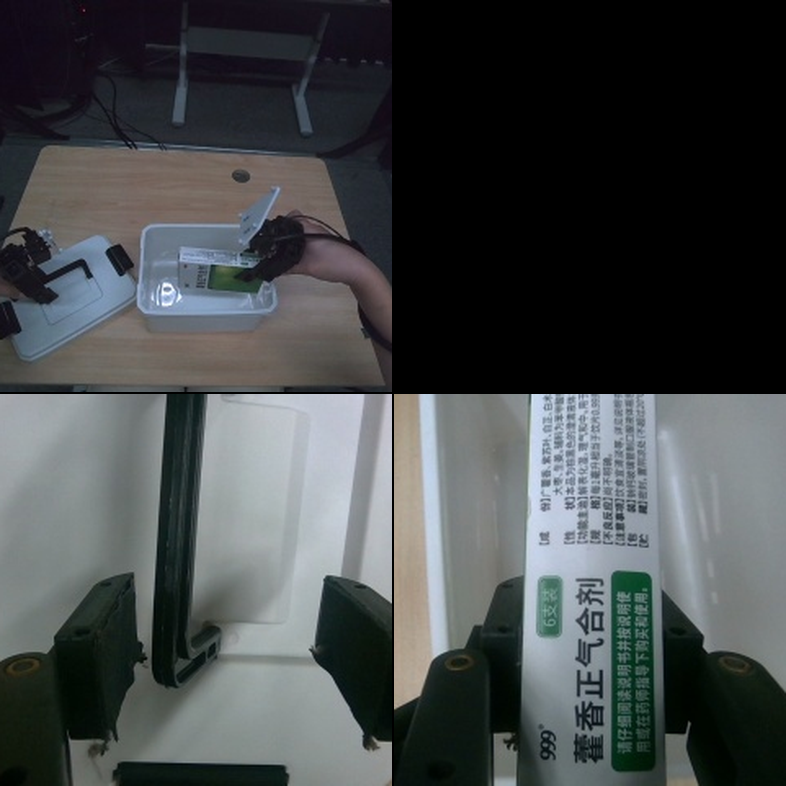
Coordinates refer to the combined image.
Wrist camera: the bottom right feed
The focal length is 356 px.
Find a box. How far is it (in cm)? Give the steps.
Location: (592, 517)
Edges: (525, 590), (661, 590)
Apparent span = 661 − 525 = 136 px
Physical span ≈ 2.8 cm
Depth = focal length × physical span ÷ apparent span = 356 × 2.8 ÷ 136 = 7.3 cm
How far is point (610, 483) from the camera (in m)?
0.077
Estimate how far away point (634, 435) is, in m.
0.079
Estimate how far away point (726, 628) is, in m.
0.275
